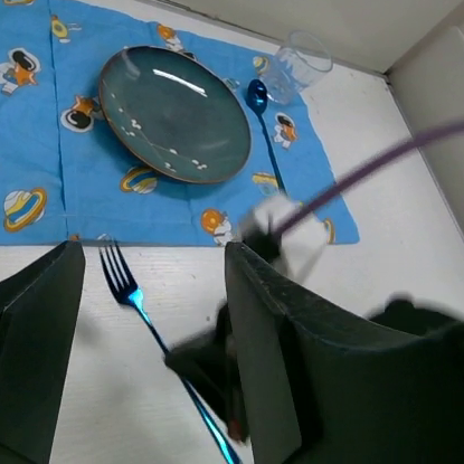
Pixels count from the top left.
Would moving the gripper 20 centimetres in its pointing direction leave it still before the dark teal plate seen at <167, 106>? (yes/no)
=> yes
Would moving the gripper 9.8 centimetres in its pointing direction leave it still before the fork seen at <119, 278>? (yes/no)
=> yes
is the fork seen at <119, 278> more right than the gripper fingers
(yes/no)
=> no
